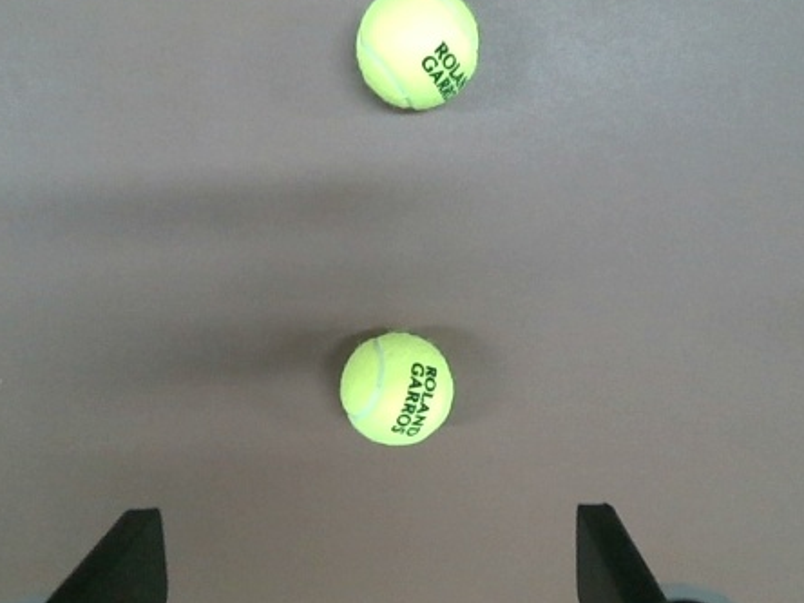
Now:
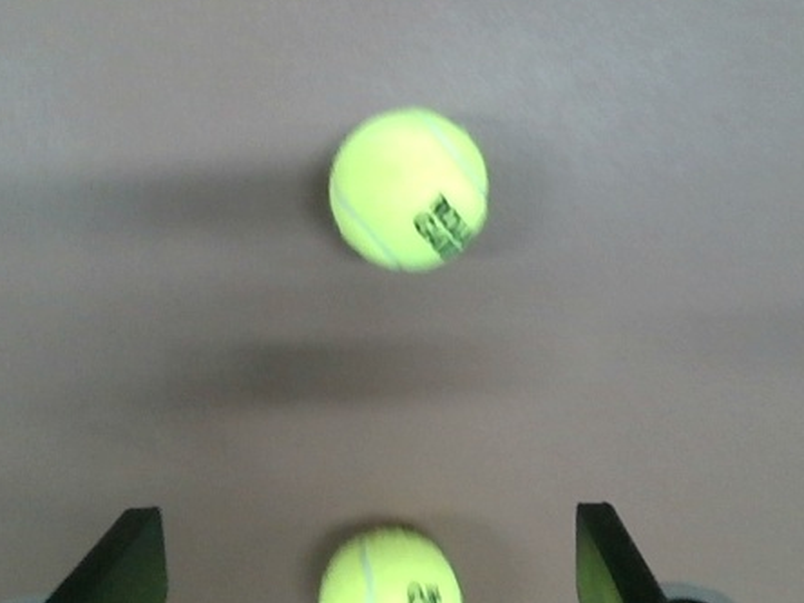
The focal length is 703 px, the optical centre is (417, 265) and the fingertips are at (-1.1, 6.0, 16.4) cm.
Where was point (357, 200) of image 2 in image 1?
[379, 45]
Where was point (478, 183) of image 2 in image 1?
[472, 38]
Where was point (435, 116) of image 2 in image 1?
out of view
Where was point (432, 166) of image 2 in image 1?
[437, 19]
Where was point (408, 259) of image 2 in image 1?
[415, 94]
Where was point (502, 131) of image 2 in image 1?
[493, 8]
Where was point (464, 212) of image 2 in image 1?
[460, 58]
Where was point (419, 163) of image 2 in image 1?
[428, 17]
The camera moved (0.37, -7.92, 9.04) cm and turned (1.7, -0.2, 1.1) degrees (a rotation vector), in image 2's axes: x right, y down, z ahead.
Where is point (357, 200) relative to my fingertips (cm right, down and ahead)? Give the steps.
In image 1: (379, 45)
Lens distortion: small
With the camera's turn undone = (379, 45) rotated by (-1.7, 0.2, -1.1) degrees = (378, 68)
Parallax in y = 68 - 200 = -132 px
Pixels from centre = 68 - 265 = -197 px
Depth = (focal length * move down - pixels from centre * move ahead) / parallax = (703 * (-7.92) - (-197) * 9.04) / (-132) = (-5567.76 - (-1780.88)) / (-132) = -3786.88 / (-132) = 28.7 cm
Right of the camera = (x - centre x) * depth / focal length = (357 - 417) * 28.7 / 703 = -2.4 cm
Down from the camera = (y - centre y) * depth / focal length = (200 - 265) * 28.7 / 703 = -2.7 cm
From the fingertips = (right, down, depth) - fingertips = (-2.4, -2.7, 28.7) - (-1.1, 6.0, 16.4) = (-1.3, -8.7, 12.3) cm
Between the fingers? no
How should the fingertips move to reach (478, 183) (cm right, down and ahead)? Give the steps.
In image 1: (472, 38)
Lens distortion: small
With the camera's turn undone = (472, 38) rotated by (-1.7, 0.2, -1.1) degrees = (470, 60)
Parallax in y = 60 - 183 = -123 px
Pixels from centre = 60 - 265 = -205 px
Depth = (focal length * move down - pixels from centre * move ahead) / parallax = (703 * (-7.92) - (-205) * 9.04) / (-123) = (-5567.76 - (-1853.2)) / (-123) = -3714.56 / (-123) = 30.2 cm
Right of the camera = (x - centre x) * depth / focal length = (478 - 417) * 30.2 / 703 = 2.6 cm
Down from the camera = (y - centre y) * depth / focal length = (183 - 265) * 30.2 / 703 = -3.5 cm
From the fingertips = (right, down, depth) - fingertips = (2.6, -3.5, 30.2) - (-1.1, 6.0, 16.4) = (3.7, -9.5, 13.8) cm
Between the fingers? no
